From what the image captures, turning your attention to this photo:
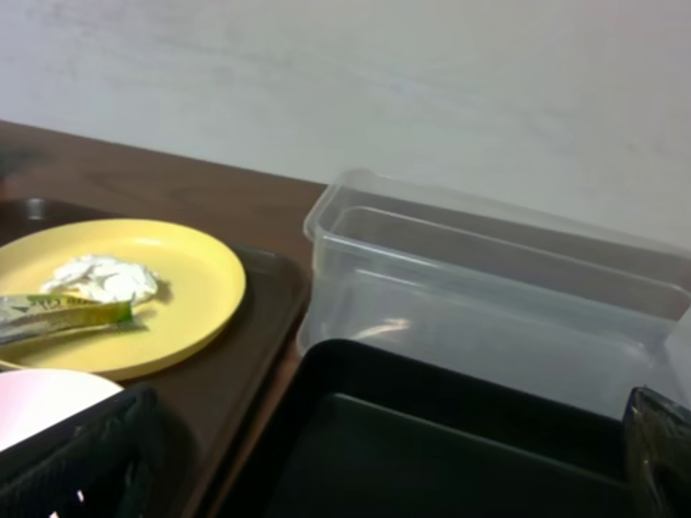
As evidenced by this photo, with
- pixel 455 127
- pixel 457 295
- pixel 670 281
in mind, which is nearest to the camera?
pixel 457 295

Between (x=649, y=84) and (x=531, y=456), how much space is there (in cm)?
44.9

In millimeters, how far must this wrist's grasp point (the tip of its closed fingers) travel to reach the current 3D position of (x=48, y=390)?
217

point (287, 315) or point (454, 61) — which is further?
point (454, 61)

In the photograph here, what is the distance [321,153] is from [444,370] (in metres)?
0.38

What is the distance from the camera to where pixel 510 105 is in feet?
1.76

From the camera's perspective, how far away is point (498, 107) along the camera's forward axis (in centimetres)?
53.8

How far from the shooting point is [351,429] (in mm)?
295

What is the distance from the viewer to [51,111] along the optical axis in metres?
0.62

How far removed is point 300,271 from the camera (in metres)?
0.43

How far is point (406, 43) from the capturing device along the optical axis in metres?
0.52

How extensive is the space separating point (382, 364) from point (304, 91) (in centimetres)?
38.3

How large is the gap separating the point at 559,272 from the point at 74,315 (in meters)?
0.36

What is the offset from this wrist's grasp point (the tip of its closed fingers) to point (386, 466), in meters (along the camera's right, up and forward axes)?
(0.017, -0.088, 0.180)

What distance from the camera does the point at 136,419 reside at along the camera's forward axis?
0.289 feet

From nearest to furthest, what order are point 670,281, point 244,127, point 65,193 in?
point 670,281 < point 65,193 < point 244,127

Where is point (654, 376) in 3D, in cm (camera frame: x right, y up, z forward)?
(24.1, -9.2, 34.3)

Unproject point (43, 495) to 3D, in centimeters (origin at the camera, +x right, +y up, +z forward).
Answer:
(-4.1, -3.2, 6.7)

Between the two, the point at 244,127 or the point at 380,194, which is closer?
the point at 380,194

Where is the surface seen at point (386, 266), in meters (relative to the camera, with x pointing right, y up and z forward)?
(0.026, -0.005, 0.290)

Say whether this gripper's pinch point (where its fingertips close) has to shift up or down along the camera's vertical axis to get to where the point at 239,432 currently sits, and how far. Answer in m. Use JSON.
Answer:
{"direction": "down", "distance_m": 0.068}

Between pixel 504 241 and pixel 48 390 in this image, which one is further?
pixel 504 241

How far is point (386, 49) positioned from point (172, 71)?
259 millimetres

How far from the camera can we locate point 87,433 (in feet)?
0.25

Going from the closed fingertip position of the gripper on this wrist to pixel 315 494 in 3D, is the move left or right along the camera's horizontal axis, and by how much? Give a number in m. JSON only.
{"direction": "left", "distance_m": 0.024}

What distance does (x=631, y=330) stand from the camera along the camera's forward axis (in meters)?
0.29

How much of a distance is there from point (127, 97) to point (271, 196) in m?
0.22
